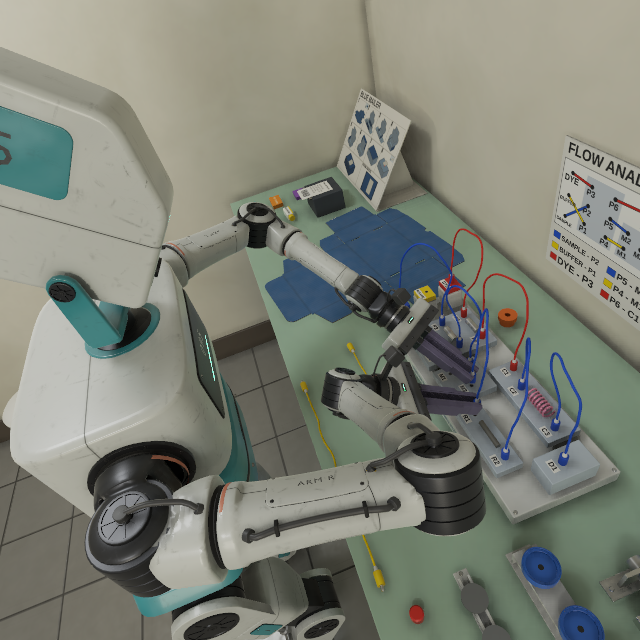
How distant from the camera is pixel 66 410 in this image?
19.62 inches

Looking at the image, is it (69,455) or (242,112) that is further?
(242,112)

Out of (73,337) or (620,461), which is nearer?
(73,337)

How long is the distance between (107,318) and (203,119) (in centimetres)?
132.2

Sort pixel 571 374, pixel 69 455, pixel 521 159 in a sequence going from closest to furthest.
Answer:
pixel 69 455, pixel 571 374, pixel 521 159

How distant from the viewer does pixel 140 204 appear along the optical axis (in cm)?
43.9

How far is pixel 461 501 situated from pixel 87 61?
1.639 metres

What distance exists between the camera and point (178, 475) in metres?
0.538

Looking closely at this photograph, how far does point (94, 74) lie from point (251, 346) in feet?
4.413

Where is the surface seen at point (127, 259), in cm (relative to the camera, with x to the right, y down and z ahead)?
(-20.5, -6.5, 47.7)

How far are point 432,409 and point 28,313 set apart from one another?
179.7cm

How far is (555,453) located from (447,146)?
0.956 m

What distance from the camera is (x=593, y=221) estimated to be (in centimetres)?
88.5

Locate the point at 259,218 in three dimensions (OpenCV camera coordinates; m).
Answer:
(-0.131, -0.219, 0.964)

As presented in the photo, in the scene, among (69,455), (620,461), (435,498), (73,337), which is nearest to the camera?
(435,498)

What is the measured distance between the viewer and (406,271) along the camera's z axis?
1.271 metres

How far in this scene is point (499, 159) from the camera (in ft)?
3.666

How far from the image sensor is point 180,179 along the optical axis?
1.715m

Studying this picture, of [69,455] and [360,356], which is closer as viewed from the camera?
[69,455]

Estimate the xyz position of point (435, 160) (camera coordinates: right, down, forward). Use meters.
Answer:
(0.376, -0.519, 1.455)

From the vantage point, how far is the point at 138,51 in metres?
1.429

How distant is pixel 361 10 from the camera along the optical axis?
1.543 m

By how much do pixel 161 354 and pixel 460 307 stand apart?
77.3 cm
